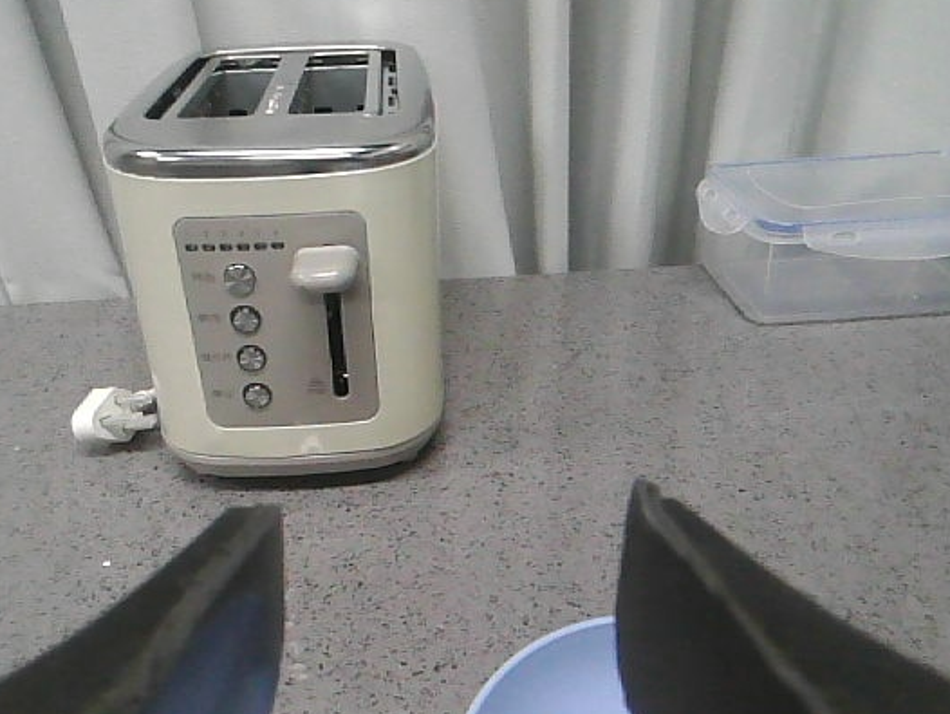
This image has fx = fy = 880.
Edge to edge, the cream toaster at pixel (291, 266) spans 141 mm.
The white plug at pixel (103, 414) is at a depth of 485 mm.
